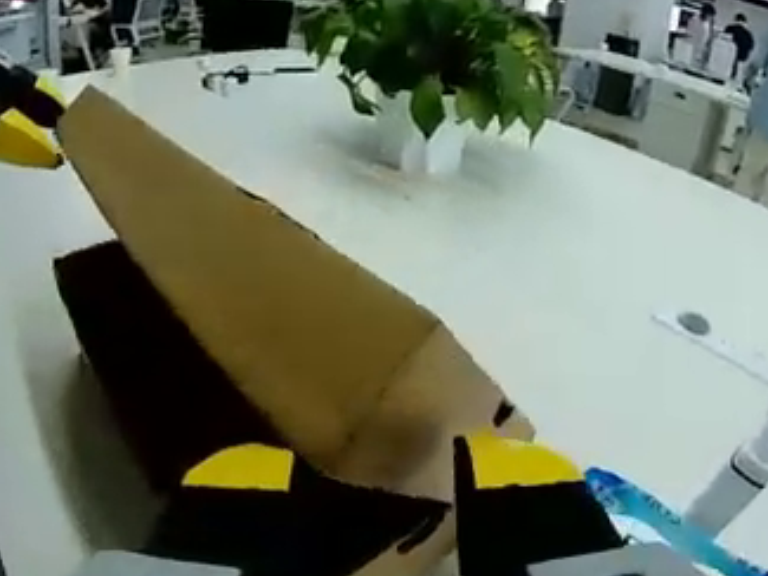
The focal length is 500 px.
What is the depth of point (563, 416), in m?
0.33
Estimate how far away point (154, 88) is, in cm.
113.4
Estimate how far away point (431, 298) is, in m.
0.46
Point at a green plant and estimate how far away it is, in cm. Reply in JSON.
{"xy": [433, 41], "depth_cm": 60.3}
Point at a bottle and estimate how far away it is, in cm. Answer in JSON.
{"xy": [759, 454], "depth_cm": 18.2}
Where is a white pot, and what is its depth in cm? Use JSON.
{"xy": [433, 156], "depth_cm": 72.8}
